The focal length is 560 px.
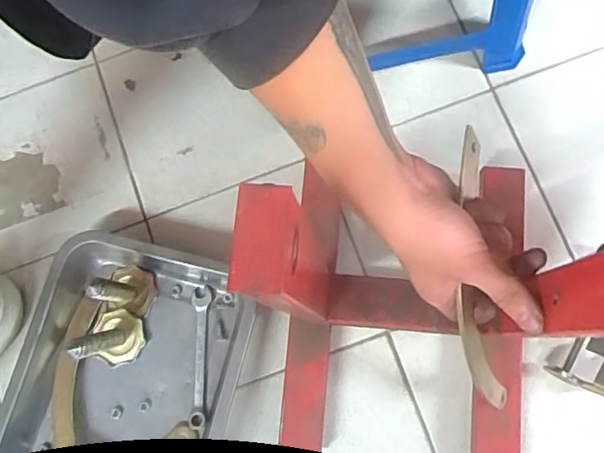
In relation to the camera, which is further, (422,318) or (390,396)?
(390,396)

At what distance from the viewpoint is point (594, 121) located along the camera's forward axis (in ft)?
1.948

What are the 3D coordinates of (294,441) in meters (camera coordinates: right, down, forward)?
(-0.007, 0.203, 0.526)

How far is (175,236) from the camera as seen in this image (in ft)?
1.997

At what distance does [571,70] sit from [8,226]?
0.654 m

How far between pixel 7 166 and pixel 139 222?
177 mm

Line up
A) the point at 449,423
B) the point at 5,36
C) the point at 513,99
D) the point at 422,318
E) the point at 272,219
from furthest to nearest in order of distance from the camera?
the point at 5,36, the point at 513,99, the point at 449,423, the point at 422,318, the point at 272,219

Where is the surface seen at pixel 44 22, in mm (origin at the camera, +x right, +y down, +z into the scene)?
(-170, -135, 370)

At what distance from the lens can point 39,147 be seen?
64.9cm

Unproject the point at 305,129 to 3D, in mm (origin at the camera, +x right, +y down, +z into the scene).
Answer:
(2, -52, 299)

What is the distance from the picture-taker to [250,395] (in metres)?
0.574

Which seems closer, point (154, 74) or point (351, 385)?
point (351, 385)

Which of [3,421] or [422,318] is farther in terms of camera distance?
[3,421]

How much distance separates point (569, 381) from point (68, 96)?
61.7 centimetres

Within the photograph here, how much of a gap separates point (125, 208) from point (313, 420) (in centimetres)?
30.5

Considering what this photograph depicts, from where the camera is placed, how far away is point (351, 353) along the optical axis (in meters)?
0.571

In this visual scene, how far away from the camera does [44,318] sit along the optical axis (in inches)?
22.33

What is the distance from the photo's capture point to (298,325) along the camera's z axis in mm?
551

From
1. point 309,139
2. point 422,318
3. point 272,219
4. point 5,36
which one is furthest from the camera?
point 5,36

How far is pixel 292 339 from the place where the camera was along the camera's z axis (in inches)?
21.64

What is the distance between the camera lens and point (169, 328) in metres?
0.589

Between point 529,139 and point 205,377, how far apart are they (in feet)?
1.379

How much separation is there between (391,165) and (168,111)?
15.06 inches
